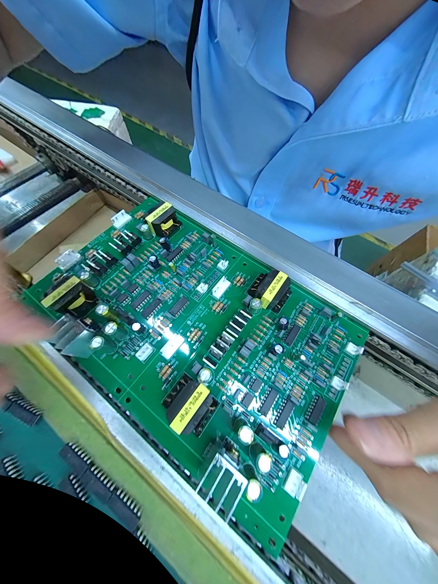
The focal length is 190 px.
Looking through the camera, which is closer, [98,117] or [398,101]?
[398,101]

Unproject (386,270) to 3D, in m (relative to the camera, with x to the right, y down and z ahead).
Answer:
(0.734, -0.096, 0.848)

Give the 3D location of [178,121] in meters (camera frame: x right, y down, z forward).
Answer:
(-0.337, -1.404, 1.590)

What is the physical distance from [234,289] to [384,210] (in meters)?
0.146

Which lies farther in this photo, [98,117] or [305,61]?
[98,117]

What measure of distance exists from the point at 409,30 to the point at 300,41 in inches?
2.31

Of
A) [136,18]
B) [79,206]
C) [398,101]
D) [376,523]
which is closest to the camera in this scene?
[398,101]

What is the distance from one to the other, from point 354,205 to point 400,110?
71 millimetres

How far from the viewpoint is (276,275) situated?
0.165 metres

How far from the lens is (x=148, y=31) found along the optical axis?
16.4 cm

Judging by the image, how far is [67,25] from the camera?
0.149 metres

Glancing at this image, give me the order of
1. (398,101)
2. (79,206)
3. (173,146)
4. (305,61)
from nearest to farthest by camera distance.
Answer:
(398,101) → (305,61) → (79,206) → (173,146)

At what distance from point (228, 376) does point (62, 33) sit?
29.9 centimetres

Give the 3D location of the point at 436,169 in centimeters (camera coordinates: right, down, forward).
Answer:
(15.0, -8.4, 13.3)

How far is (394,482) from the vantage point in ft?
0.340

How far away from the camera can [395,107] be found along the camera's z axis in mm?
112

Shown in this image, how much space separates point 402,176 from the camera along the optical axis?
0.146 m

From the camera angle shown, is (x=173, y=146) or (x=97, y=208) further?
(x=173, y=146)

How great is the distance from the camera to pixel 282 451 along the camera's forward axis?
0.392 feet

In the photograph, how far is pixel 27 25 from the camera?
0.485ft

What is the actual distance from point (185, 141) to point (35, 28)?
187.5 cm

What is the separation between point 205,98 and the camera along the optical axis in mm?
179

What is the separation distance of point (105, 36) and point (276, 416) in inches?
13.10
